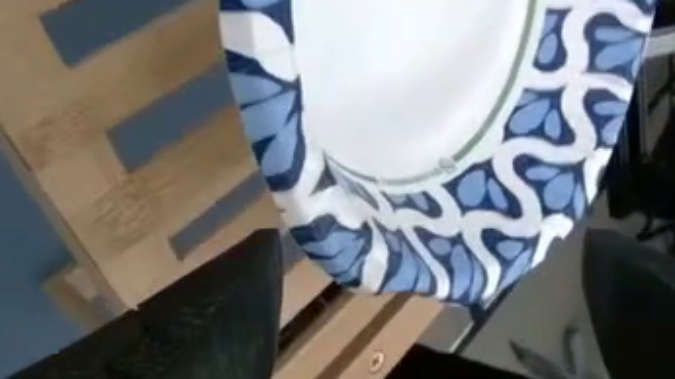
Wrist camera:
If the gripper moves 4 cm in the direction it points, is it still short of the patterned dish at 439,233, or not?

yep

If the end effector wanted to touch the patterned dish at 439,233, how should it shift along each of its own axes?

right 0.8 cm, down 3.0 cm, forward 6.7 cm

